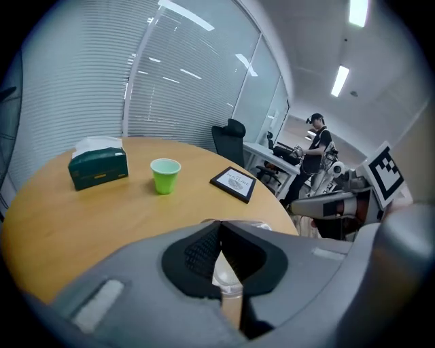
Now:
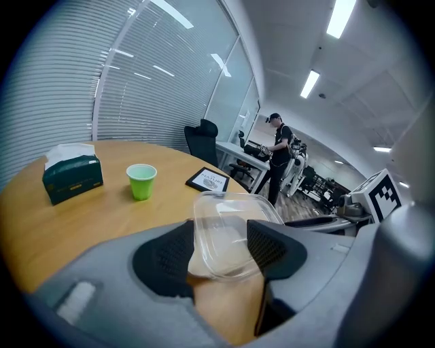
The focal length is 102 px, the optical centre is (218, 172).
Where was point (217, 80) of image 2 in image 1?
[244, 80]
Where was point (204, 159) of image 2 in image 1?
[230, 158]
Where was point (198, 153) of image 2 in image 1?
[225, 153]
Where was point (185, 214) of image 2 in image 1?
[207, 212]
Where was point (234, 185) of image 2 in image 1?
[261, 188]
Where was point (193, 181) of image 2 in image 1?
[217, 180]
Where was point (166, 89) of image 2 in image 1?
[194, 89]
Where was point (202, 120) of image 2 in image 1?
[229, 120]
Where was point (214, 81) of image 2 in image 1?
[240, 81]
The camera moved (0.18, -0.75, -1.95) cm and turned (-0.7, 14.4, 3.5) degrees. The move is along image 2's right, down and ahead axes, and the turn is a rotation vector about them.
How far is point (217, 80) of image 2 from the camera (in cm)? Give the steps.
Same point in image 1: (244, 80)
Lens distortion: too large to triangulate
Depth by eye ≈ 100.9 cm
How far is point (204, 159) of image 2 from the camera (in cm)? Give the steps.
Same point in image 1: (230, 158)
Lens distortion: small
Without the rotation = (230, 158) rotated by (0.7, -14.4, -3.5) degrees = (203, 157)
Disparity in y = 157 − 159 = -2 px, too small to triangulate
Depth by eye ≈ 107.7 cm
